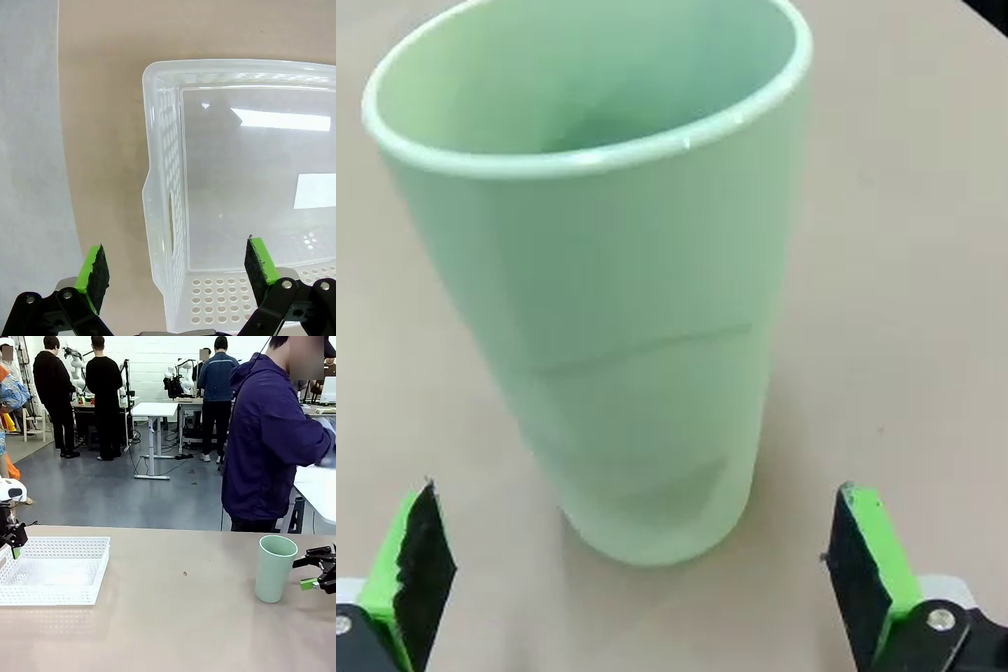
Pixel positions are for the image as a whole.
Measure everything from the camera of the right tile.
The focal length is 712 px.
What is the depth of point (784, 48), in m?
0.13
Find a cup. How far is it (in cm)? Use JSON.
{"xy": [606, 264], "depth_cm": 11.5}
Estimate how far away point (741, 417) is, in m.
0.17
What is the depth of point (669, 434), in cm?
15.6
